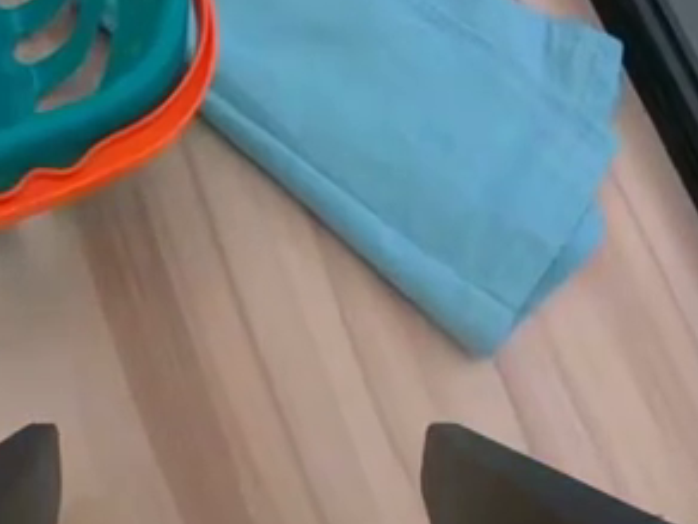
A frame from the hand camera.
depth to the spot at x=84, y=254	27.3 cm
the spot at x=433, y=128 observed depth	35.0 cm
distance from camera to the spot at x=467, y=87	36.6 cm
the spot at x=431, y=108 camera depth	35.3 cm
the spot at x=273, y=458 distance from viewpoint	27.4 cm
the spot at x=340, y=369 camera depth	29.7 cm
